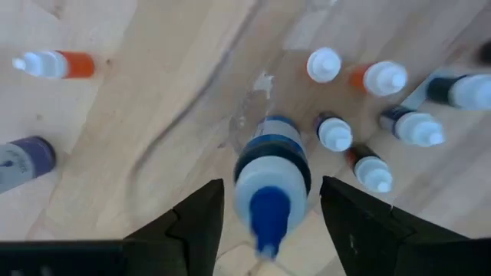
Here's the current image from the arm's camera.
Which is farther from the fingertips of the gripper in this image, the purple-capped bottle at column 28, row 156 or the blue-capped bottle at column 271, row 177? purple-capped bottle
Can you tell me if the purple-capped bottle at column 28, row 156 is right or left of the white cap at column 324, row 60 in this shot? left
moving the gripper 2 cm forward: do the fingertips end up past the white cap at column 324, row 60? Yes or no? no
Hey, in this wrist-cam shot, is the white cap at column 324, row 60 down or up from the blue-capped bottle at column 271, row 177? up
